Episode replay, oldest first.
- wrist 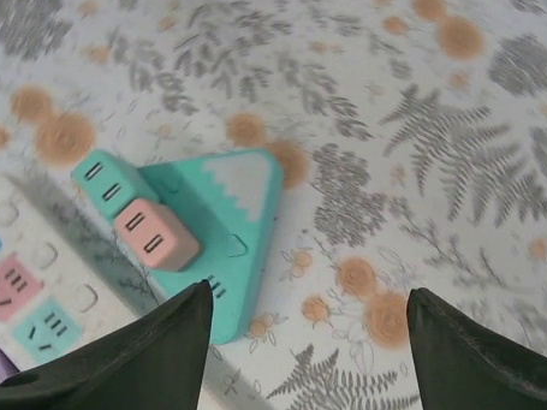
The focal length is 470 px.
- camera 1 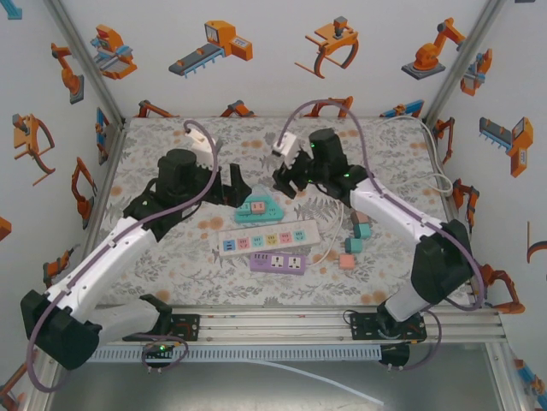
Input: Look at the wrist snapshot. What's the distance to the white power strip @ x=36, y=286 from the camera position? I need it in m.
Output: Around 0.328 m
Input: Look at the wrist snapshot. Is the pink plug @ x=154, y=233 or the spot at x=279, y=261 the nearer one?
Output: The pink plug @ x=154, y=233
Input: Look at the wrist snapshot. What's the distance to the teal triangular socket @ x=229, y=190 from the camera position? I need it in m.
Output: Around 0.328 m
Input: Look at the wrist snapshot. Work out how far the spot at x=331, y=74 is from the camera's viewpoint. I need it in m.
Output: Around 0.403 m
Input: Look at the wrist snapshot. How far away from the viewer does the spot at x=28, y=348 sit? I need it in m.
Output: Around 0.317 m
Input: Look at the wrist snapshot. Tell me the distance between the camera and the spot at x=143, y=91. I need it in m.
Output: Around 0.404 m
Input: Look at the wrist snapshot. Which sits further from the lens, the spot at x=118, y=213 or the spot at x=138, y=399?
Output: The spot at x=118, y=213
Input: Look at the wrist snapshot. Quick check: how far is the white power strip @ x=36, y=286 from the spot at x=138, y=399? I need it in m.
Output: Around 0.275 m
